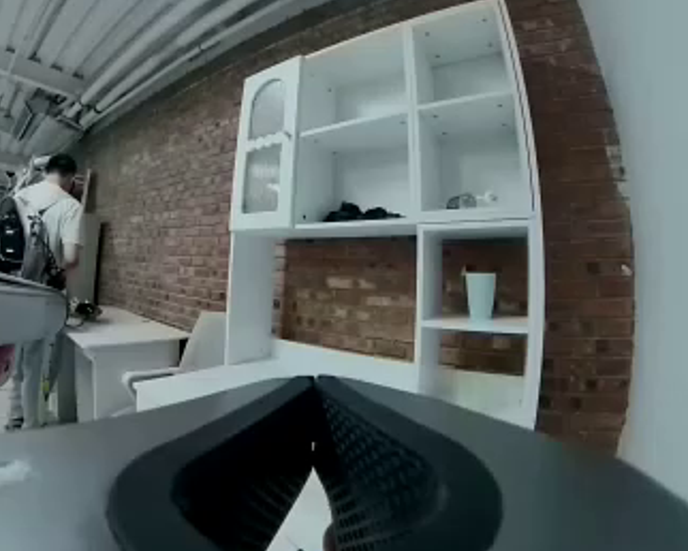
Give me the depth of the spot at <86, 1>.
approx. 139 cm

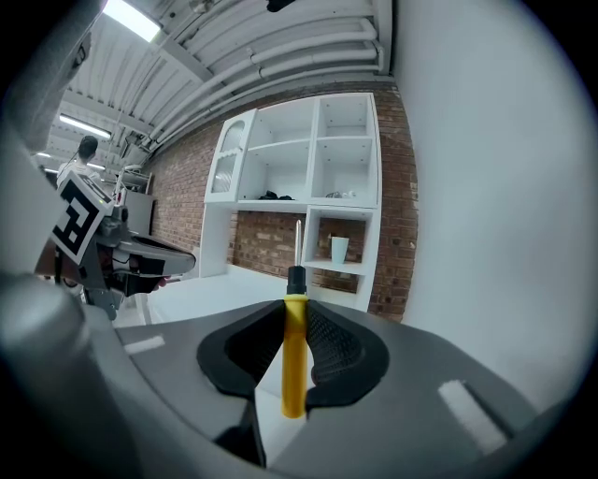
Give me the depth of the spot at <368, 155>.
approx. 64 cm

